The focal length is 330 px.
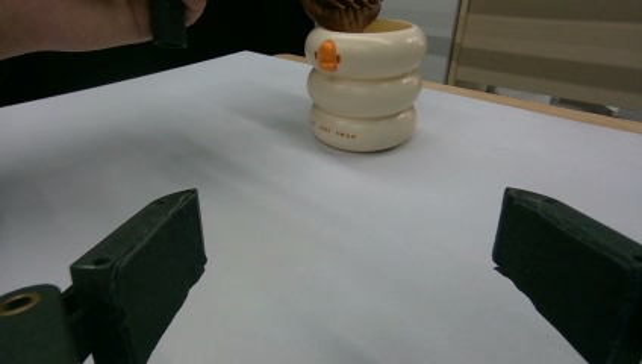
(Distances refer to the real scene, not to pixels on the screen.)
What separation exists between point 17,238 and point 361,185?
236 mm

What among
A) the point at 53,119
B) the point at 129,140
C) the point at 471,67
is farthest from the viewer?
the point at 471,67

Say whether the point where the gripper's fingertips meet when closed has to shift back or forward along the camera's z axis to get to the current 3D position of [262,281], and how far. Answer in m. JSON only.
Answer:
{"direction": "forward", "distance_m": 0.069}

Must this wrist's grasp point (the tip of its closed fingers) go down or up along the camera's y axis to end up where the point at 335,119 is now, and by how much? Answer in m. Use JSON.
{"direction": "up", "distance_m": 0.060}

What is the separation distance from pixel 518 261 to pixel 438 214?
0.142m

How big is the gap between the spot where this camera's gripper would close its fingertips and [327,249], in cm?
9.5

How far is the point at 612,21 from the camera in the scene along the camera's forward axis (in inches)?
40.84

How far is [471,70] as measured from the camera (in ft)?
4.564

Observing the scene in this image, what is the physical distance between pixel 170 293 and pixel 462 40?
1.543m

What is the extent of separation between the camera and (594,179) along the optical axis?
0.252m

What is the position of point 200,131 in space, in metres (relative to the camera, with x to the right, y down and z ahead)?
(-0.126, -0.053, 0.346)

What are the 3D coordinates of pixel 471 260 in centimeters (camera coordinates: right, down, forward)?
(8.7, 4.5, 18.9)

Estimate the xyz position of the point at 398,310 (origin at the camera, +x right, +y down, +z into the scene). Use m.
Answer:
(0.039, 0.064, 0.164)

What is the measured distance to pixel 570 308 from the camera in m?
0.070

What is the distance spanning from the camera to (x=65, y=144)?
328 mm

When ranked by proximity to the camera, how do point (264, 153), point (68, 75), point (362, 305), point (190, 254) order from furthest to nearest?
point (68, 75) > point (264, 153) > point (362, 305) > point (190, 254)

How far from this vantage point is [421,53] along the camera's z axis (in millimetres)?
266

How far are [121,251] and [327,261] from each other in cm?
14.1

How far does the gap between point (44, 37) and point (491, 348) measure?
12.76 inches

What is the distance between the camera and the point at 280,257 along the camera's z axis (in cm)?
19.6

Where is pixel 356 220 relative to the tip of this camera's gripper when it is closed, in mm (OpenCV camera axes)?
(15, 20, 109)

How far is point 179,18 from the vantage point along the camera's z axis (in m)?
0.241

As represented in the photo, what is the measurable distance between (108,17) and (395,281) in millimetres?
260

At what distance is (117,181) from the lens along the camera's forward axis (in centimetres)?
27.0

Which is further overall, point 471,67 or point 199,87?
point 471,67

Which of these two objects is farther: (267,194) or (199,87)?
(199,87)

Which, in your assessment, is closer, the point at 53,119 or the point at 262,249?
the point at 262,249
